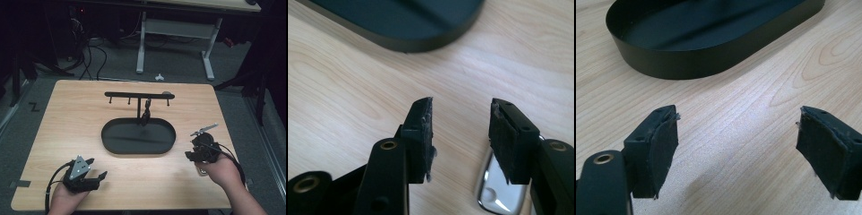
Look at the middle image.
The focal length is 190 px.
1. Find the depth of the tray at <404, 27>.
It's about 7.8 in away.
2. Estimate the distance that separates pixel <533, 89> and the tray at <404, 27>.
I get 5.6 in.
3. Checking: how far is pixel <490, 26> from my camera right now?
It's about 7.7 in away.
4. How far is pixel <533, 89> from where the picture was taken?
Estimated at 7.2 in.
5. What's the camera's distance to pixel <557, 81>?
Looks like 7.2 in.
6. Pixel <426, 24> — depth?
Depth: 7.7 in.
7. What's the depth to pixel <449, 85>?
Somewhere near 7.4 in.
